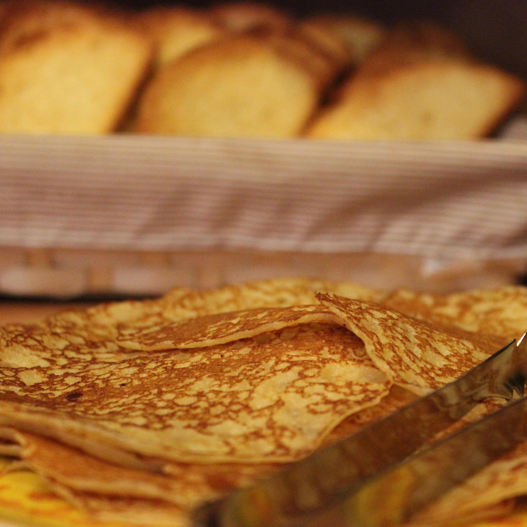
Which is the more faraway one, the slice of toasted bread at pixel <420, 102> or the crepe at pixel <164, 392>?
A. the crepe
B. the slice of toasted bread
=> B
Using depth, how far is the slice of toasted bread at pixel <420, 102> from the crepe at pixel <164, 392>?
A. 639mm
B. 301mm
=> B
